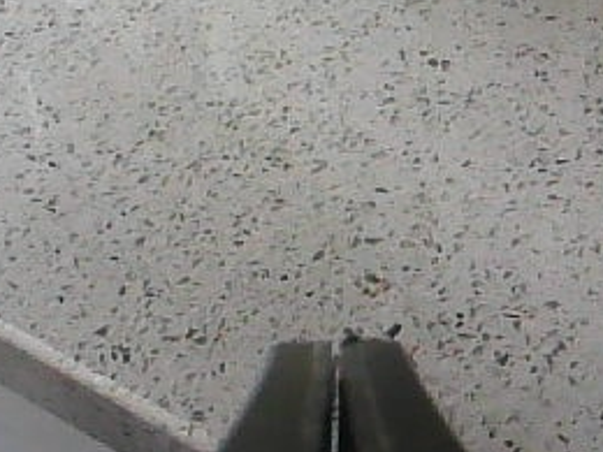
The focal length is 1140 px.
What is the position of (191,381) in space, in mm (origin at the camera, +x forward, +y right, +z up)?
(257, -24, -34)

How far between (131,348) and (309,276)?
44 mm

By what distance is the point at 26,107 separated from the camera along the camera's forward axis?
0.309 meters

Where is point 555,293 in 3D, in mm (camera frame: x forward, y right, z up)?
(259, 57, -15)

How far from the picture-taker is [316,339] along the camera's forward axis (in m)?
0.259

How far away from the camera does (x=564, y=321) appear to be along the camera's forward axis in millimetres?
254

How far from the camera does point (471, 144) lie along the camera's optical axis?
0.286 meters

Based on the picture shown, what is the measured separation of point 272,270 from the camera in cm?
27.1

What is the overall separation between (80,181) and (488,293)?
107 millimetres

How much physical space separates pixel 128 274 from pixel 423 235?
0.232 feet

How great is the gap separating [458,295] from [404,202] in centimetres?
2.9

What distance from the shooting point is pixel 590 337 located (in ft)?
0.825

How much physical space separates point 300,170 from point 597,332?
83 mm

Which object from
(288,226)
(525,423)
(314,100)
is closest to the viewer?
(525,423)

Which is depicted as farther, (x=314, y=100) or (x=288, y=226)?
(x=314, y=100)

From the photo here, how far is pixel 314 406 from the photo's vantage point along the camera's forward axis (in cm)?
9.8

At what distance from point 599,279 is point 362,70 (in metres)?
0.087

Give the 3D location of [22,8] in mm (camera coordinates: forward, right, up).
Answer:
(332, -81, 64)

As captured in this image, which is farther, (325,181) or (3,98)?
(3,98)

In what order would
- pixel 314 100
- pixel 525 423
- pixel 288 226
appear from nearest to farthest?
pixel 525 423
pixel 288 226
pixel 314 100

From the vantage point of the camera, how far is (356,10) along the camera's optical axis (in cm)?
31.9

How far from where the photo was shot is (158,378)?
0.258 meters
